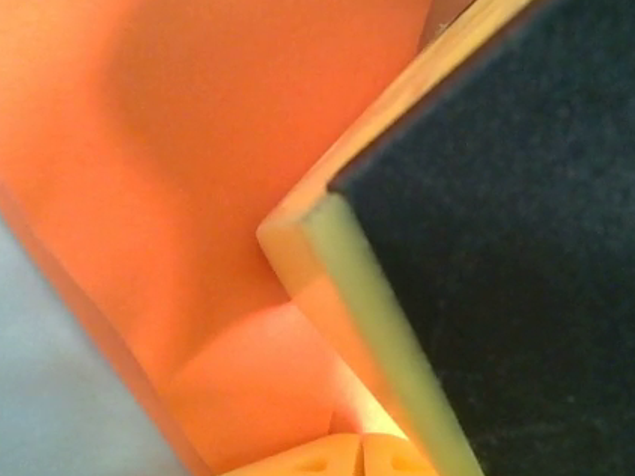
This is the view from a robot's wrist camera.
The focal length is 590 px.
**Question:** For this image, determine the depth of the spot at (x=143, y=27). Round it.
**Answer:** 8 cm

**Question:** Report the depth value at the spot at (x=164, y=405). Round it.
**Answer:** 8 cm

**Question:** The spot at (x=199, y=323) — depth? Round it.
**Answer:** 8 cm

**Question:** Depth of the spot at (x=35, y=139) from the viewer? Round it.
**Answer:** 7 cm

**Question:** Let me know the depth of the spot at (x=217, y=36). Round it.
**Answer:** 8 cm

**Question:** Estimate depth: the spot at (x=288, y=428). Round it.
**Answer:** 9 cm

